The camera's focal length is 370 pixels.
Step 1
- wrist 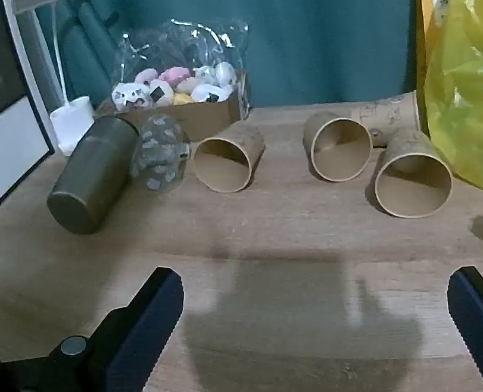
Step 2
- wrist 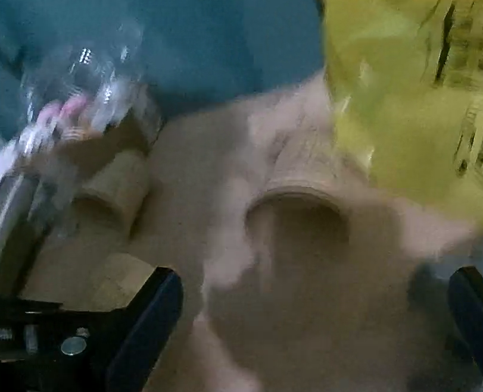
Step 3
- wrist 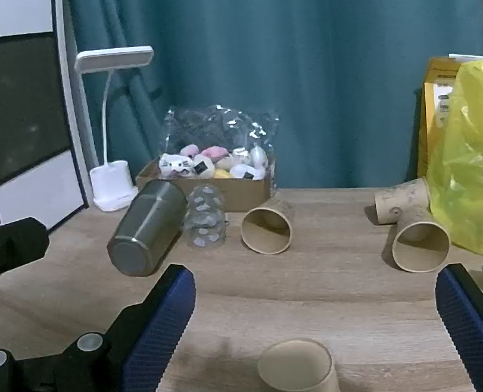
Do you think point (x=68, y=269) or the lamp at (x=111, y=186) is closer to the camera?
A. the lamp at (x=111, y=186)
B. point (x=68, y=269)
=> B
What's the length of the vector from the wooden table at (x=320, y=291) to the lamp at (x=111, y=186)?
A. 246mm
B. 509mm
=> B
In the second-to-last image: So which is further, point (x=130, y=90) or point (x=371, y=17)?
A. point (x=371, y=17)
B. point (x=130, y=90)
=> B
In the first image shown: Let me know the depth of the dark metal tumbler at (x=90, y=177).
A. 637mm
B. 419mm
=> B
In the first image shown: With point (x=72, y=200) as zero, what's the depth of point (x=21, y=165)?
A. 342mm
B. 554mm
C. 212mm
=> C
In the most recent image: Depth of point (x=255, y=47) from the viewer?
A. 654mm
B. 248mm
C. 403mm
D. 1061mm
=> A
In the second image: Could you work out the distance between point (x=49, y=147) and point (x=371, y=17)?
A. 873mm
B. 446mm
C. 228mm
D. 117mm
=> B
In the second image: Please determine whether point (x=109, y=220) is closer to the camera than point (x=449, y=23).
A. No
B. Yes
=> A
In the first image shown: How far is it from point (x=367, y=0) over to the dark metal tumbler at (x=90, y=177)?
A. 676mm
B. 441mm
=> B
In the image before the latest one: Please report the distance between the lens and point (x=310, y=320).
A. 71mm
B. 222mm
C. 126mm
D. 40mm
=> B
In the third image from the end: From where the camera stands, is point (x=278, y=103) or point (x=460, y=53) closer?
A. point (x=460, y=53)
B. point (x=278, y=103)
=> A
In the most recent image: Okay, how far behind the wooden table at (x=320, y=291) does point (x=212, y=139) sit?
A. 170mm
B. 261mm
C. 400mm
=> B
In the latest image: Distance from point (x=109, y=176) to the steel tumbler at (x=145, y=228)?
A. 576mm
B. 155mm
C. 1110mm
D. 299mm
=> D
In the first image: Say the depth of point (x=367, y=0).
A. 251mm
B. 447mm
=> B
